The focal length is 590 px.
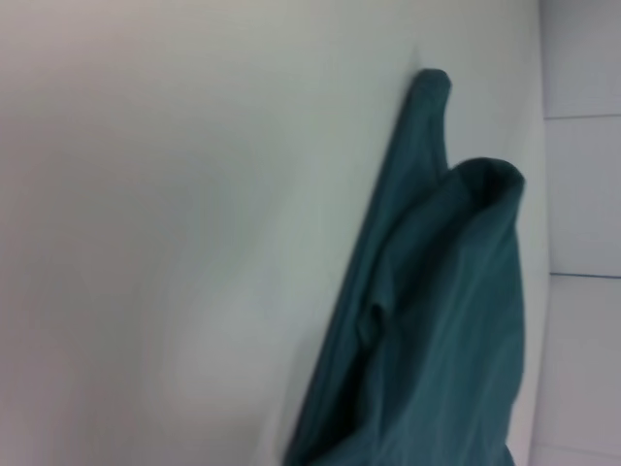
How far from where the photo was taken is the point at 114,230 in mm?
130

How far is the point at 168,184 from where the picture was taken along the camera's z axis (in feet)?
0.48

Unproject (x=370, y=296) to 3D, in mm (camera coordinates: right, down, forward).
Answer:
(29, 27, 262)

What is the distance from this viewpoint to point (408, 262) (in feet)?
0.95

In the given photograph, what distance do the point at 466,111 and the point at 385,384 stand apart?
269 millimetres

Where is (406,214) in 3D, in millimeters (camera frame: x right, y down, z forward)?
(52, -12, 303)

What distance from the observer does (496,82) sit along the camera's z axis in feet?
1.86

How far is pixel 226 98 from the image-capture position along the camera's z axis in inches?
6.57

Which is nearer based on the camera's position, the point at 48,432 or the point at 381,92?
the point at 48,432

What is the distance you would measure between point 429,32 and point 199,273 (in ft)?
0.84

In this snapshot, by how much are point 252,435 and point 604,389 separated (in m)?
1.02

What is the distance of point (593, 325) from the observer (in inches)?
44.54

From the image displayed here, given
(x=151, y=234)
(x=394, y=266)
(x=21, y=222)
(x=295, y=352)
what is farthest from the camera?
(x=394, y=266)

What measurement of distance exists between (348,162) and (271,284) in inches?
3.13

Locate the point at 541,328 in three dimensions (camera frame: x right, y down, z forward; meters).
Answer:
(0.441, 0.170, 1.106)

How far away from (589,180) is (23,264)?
1.11 m

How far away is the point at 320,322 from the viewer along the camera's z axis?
0.746 feet

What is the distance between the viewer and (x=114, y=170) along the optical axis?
12.9 cm

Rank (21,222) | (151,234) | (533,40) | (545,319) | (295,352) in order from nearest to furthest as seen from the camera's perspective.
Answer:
(21,222)
(151,234)
(295,352)
(533,40)
(545,319)

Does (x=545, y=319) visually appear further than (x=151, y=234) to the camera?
Yes

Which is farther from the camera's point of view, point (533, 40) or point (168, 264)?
point (533, 40)

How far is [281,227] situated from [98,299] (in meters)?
0.08

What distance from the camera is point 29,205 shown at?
0.11 m
